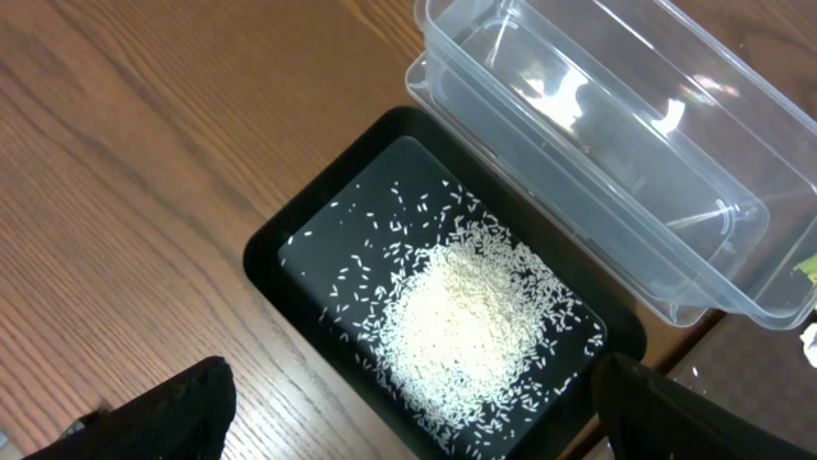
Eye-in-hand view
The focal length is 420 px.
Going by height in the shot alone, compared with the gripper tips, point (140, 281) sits higher.
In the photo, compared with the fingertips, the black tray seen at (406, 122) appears higher.
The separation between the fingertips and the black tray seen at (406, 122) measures 29.3 cm.
